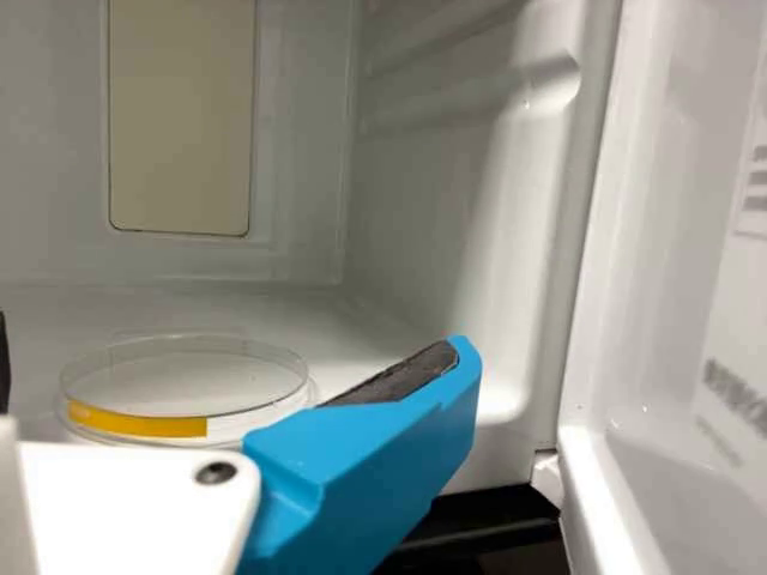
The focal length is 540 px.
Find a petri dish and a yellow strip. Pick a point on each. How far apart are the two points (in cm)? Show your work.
Petri dish: pixel (185, 389), depth ≈ 21.8 cm
Yellow strip: pixel (102, 419), depth ≈ 17.9 cm
Gap in the image plane ≈ 1.3 cm
Depth gap = 21.8 − 17.9 = 3.9 cm
Distance = √(gap in the image plane² + depth gap²) = √(1.3² + 3.9²) = 4.1 cm
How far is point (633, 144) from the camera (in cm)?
16.5
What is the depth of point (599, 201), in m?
0.177
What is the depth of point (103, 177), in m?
0.391
